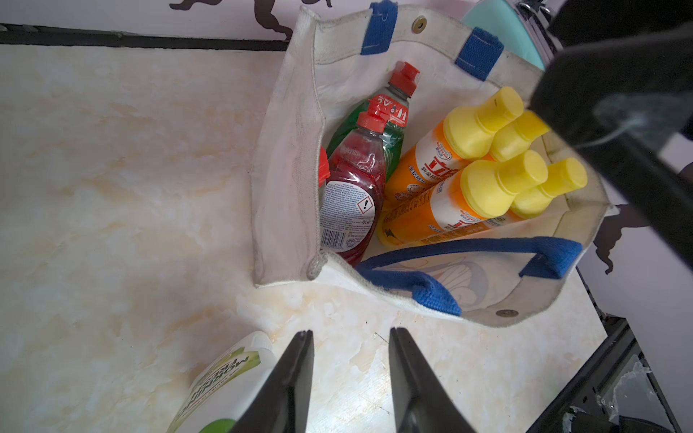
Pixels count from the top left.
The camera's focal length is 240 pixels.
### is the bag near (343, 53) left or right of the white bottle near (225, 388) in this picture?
right

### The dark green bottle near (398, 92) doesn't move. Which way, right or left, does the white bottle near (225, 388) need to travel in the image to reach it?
right

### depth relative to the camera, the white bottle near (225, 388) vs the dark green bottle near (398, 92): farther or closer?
closer

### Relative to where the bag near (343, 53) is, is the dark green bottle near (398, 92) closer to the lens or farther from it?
farther

